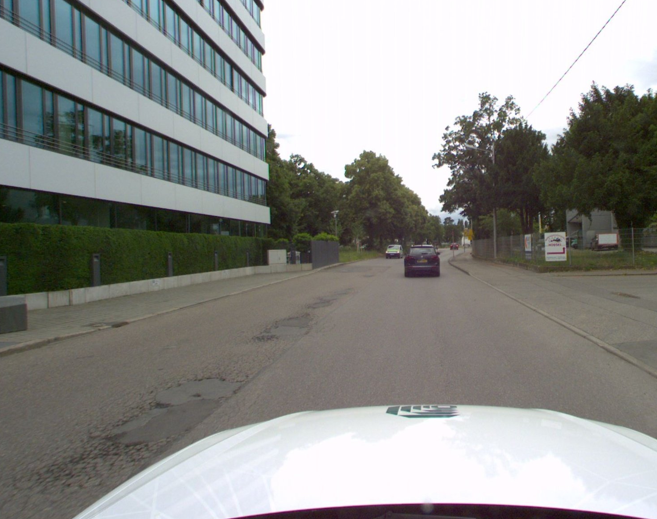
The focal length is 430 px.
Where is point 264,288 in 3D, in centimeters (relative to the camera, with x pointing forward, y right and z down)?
(1874, -244, 113)

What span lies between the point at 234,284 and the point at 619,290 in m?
15.4

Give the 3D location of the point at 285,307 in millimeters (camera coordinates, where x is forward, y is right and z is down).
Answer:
(11886, -989, 1230)

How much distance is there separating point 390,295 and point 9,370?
918 centimetres

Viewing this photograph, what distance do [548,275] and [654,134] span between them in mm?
8394

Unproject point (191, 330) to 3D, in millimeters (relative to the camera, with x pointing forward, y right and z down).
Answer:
(9315, -2569, 1356)

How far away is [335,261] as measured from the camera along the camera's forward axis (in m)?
37.1

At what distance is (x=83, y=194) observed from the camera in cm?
1775

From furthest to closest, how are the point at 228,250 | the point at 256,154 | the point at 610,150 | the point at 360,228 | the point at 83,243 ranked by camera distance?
the point at 360,228 → the point at 256,154 → the point at 228,250 → the point at 610,150 → the point at 83,243

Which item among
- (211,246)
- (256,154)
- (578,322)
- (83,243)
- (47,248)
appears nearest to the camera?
(578,322)

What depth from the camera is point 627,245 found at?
1858 centimetres

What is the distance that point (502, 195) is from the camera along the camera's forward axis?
26.1 metres

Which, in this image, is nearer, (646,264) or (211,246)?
(646,264)

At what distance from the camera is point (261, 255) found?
27935mm

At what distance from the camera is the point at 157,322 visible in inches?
421

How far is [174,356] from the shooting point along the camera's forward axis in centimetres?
700

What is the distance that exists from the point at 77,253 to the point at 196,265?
266 inches

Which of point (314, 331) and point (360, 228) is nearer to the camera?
point (314, 331)

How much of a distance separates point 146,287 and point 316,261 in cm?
1407

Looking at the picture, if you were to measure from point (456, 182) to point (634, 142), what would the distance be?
25930mm

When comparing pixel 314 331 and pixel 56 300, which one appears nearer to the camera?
pixel 314 331

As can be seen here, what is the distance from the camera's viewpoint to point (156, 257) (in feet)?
59.7

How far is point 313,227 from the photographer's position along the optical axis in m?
62.1
